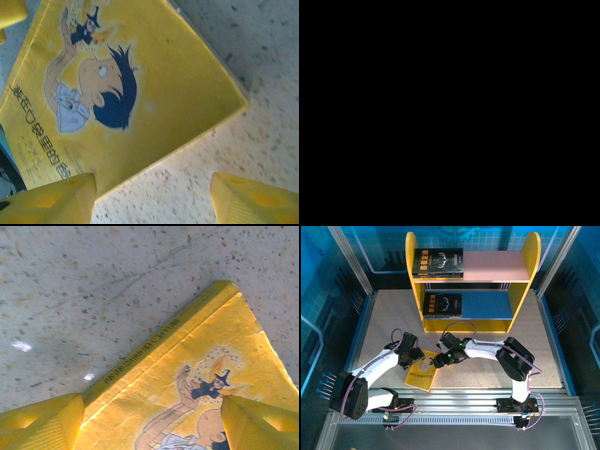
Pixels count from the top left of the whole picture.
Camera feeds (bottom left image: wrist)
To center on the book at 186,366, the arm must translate right.
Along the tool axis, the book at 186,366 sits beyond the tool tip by 2.6 cm.
